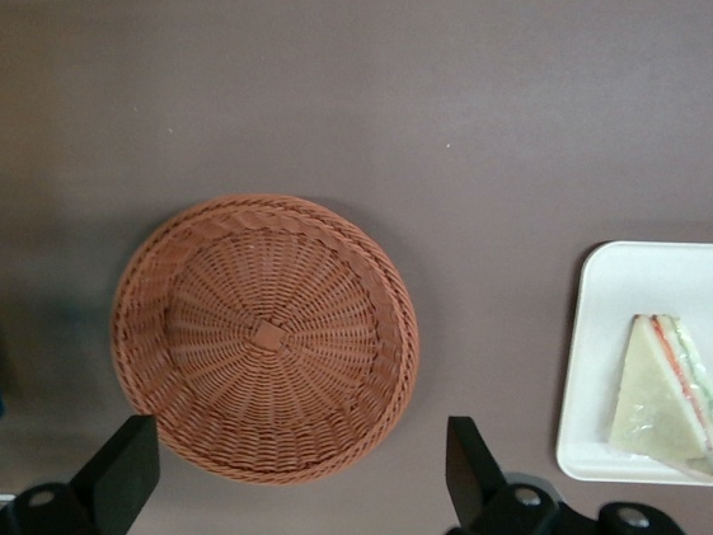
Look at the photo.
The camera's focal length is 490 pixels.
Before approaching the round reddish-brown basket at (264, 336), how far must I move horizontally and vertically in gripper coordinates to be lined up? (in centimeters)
left 6.5 cm, down 7.6 cm
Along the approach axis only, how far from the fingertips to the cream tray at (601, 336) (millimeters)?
around 330 mm
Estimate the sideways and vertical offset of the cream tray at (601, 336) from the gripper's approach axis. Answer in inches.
right 11.0 in, down 3.0 in
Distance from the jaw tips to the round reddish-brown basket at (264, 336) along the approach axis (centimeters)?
around 32.9 cm
